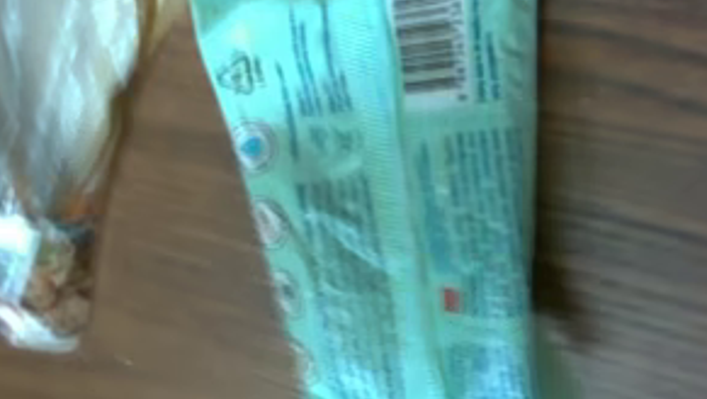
**How far into the scene is point (402, 125), counting from the camera?**
0.178 meters

**which is deeper point (370, 154) or point (193, 353)**
Point (193, 353)

**Find the depth of point (129, 242).**
0.244 meters

